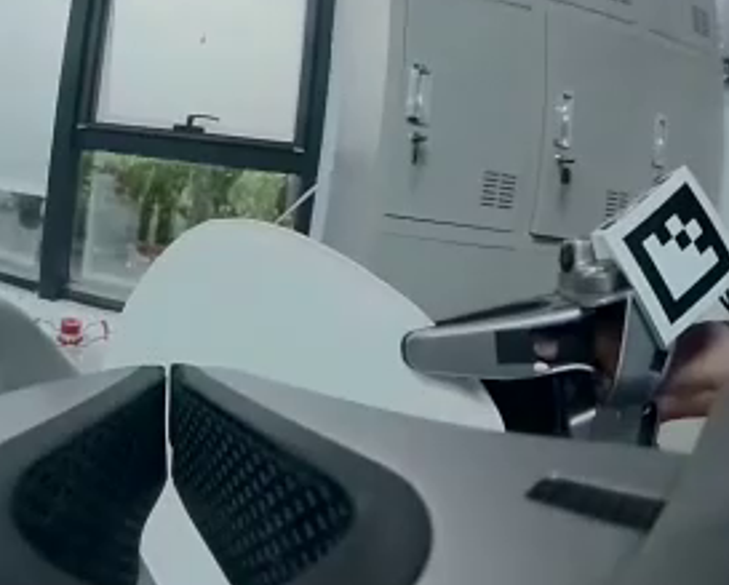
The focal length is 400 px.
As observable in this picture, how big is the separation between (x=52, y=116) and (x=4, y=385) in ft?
4.188

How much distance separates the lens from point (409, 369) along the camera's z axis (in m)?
0.299

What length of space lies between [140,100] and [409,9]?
1.065 meters

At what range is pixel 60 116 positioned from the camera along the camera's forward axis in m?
1.060

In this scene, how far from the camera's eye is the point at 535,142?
2.658 ft

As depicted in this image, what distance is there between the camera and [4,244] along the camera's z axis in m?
1.265

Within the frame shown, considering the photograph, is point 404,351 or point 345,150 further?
point 345,150

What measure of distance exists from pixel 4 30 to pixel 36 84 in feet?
1.035

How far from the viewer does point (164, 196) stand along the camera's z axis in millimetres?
1385

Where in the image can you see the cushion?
(276,297)

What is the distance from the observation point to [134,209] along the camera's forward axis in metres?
1.374

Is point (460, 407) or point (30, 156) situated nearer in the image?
point (460, 407)

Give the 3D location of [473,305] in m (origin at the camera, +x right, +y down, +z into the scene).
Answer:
(0.211, 0.029, 0.864)

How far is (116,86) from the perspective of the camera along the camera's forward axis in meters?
1.158

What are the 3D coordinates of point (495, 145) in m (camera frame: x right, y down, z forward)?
(0.260, -0.258, 0.788)

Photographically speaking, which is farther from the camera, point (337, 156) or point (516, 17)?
point (337, 156)

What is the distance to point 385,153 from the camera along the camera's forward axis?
73.6 cm

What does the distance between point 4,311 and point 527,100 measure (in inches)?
38.52
